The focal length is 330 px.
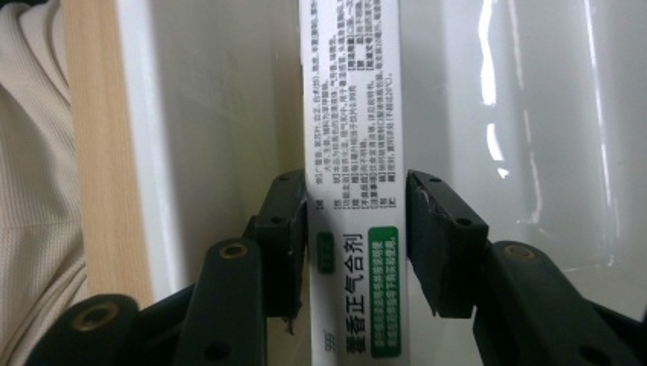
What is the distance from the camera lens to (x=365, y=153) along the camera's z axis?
0.090m

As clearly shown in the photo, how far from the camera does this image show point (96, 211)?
0.212 m

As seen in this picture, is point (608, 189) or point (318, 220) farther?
point (608, 189)

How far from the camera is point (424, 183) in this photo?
3.66 inches

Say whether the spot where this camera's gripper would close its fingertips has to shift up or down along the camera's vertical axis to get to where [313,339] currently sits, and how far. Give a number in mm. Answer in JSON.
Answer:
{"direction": "down", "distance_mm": 37}

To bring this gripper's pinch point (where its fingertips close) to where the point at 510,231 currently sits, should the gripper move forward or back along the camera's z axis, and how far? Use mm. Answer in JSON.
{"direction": "forward", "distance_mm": 66}

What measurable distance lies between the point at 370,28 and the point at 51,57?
0.298 meters

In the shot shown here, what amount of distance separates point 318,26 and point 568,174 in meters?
0.161

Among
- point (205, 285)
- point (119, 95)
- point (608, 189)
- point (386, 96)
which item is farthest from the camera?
point (119, 95)

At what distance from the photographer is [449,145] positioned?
18.0cm

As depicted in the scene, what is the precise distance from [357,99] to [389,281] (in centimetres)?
5.0

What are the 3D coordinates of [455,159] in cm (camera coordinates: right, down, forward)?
(7.2, -1.3, 18.0)

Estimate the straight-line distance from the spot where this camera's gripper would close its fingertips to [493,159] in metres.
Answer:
0.108

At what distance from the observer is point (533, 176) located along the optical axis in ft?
0.579

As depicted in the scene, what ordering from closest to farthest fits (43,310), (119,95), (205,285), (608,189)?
(205,285) < (608,189) < (119,95) < (43,310)

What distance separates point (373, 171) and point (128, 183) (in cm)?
17.9

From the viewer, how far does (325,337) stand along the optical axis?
0.092 m

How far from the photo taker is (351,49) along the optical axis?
0.089 m

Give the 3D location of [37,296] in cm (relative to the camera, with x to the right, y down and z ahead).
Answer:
(-21.7, 8.7, 25.1)

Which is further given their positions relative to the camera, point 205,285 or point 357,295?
point 357,295

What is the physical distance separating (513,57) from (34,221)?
33.9 cm

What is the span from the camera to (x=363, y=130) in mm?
90

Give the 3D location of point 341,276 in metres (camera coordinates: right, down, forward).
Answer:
(0.005, 0.026, 0.091)

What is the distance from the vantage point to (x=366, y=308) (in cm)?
9.1

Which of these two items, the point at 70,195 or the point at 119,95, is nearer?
the point at 119,95

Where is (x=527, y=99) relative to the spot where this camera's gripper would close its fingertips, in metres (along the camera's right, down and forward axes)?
(0.099, -0.050, 0.062)

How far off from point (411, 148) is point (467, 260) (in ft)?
0.378
